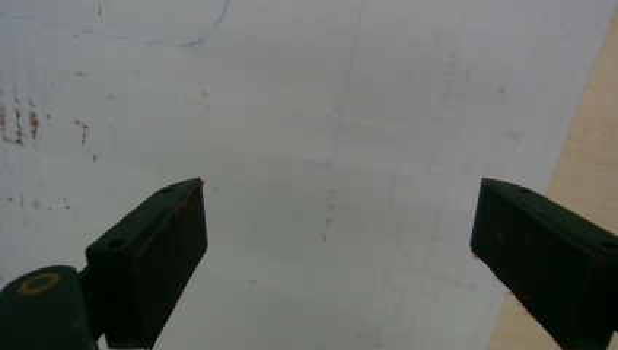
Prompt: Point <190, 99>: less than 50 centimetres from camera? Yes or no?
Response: Yes.

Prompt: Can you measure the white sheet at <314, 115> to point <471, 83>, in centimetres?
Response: 9.2 centimetres.

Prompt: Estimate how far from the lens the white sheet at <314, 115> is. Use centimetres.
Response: 19.2 centimetres.

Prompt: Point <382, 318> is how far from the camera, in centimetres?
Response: 21.6 centimetres.

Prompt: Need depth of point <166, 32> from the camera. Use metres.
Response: 0.189 metres.

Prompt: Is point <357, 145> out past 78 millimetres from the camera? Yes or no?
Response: Yes.

